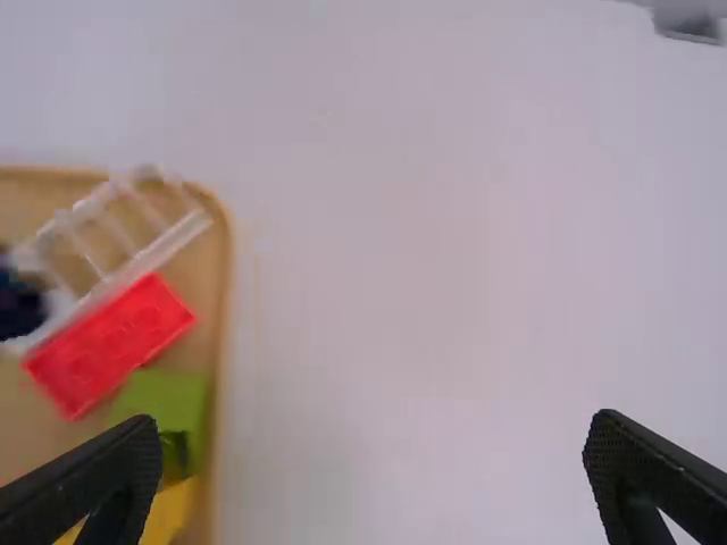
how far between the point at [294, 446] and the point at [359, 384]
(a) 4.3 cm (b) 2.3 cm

(a) 4.3 cm

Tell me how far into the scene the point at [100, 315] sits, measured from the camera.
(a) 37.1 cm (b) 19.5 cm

(b) 19.5 cm

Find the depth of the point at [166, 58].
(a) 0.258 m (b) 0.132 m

(a) 0.258 m

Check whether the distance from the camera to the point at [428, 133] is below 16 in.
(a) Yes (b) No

(a) Yes

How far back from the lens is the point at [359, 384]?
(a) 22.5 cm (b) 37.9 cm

(a) 22.5 cm

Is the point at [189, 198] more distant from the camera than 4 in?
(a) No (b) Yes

(b) Yes

